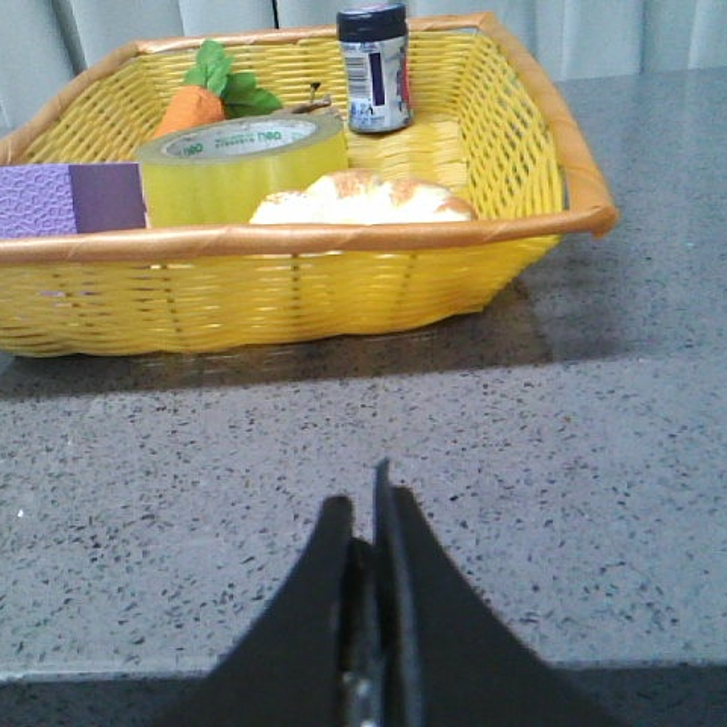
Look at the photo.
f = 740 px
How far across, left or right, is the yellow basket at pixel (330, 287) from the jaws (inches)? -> It comes to 0.4 inches to the left.
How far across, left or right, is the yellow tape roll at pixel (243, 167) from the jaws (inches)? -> It comes to 2.1 inches to the left.
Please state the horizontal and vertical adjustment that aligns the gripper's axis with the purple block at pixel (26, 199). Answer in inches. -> The gripper should go 5.1 inches to the left and 0.9 inches up.
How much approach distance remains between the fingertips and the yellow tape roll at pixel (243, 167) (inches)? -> I'd say 10.0 inches.
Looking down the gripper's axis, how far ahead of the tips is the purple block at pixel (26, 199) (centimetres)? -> 19.4 centimetres forward.
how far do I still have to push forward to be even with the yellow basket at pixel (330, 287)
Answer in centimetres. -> 16.8 centimetres forward.
